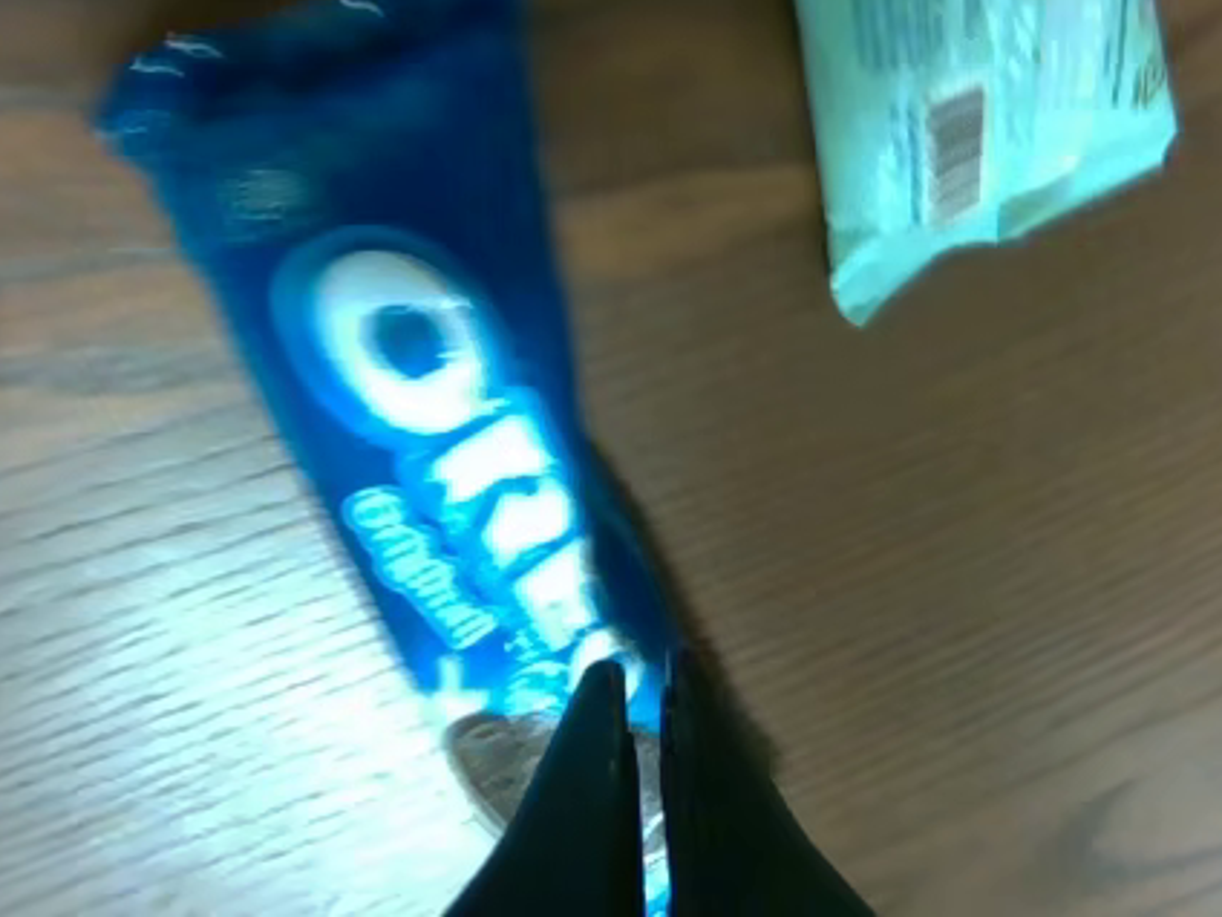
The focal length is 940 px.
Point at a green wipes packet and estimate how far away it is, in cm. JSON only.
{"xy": [992, 111], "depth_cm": 16.7}
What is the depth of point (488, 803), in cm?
19.5
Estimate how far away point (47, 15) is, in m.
0.14
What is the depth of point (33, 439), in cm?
15.0
